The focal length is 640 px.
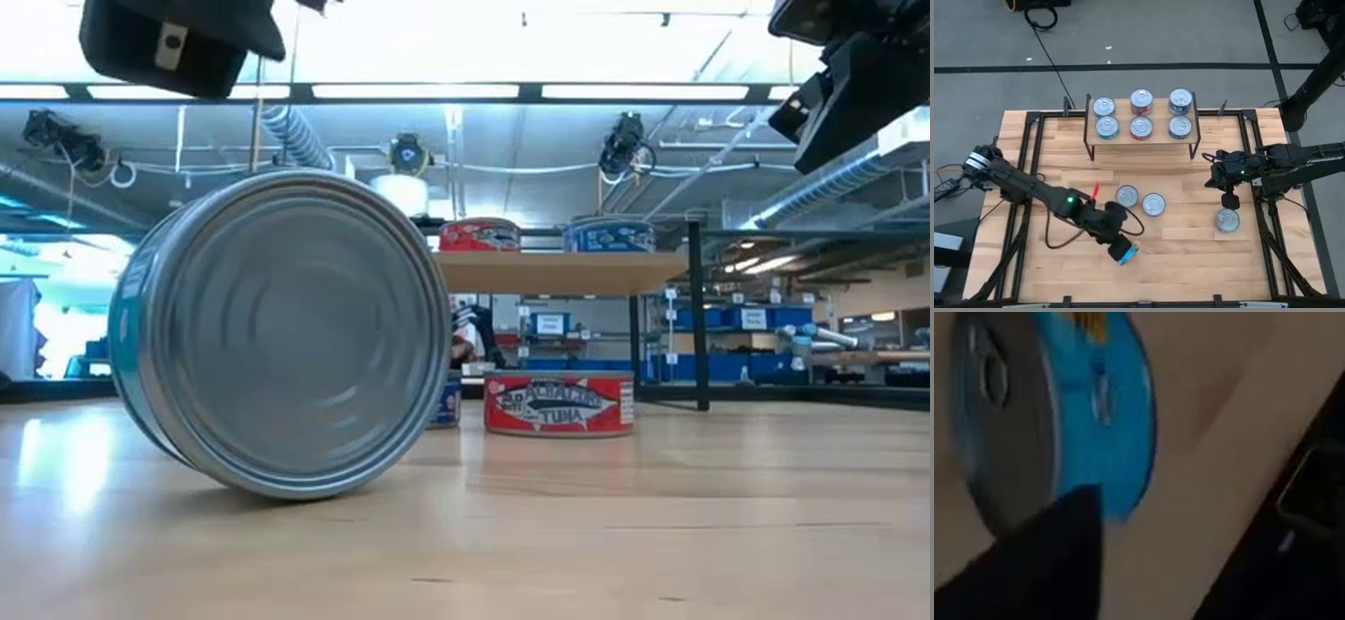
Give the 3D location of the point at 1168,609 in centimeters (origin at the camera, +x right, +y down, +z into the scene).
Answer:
(1.4, 6.7, 31.1)

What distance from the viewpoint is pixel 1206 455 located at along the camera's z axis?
0.301 metres

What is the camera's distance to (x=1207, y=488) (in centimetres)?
30.7

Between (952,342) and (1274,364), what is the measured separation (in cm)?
15.8

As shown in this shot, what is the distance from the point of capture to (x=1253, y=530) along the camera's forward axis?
32.6 centimetres

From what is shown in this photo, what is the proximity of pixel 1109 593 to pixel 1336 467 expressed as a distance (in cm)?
12.3

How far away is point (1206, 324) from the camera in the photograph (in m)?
0.284

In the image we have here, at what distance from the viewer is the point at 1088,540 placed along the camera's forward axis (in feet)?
0.297

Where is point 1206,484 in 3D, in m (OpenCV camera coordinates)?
(0.032, 0.009, 0.306)

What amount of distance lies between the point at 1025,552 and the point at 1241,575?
25.9 cm

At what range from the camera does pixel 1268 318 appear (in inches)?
11.92

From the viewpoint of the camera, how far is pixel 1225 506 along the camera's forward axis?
12.43 inches

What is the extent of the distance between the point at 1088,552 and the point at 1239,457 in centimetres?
22.9

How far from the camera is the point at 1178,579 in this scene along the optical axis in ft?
1.018

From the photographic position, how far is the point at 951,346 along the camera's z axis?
0.228m

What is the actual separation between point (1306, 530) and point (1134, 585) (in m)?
0.086

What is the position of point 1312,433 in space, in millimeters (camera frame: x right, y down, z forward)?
(91, -17, 332)
